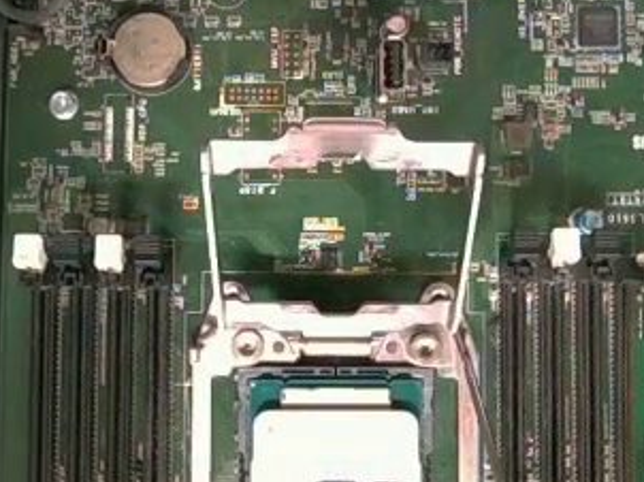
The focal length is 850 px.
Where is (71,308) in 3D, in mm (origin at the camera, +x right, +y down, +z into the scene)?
(-66, 18, 224)

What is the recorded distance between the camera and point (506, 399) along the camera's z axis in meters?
0.227

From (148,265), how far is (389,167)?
2.69 inches

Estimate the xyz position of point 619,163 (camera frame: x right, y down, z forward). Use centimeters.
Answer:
(8.1, -2.1, 22.9)

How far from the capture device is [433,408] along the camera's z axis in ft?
0.746

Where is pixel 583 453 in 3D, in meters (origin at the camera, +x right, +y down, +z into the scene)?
(0.069, 0.056, 0.227)

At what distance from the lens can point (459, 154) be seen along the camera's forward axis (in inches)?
8.86

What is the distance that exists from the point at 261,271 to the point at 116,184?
0.150ft

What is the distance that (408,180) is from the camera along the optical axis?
0.227m

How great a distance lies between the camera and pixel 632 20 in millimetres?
229

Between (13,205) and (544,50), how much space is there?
0.150 metres

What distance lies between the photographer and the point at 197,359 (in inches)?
8.82

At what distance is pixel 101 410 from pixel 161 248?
46 millimetres

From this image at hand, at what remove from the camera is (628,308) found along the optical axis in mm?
223

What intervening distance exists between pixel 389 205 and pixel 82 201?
0.083 metres

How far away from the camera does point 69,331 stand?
225mm

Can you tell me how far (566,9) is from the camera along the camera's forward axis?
0.229 meters

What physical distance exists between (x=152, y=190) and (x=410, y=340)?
0.079 metres
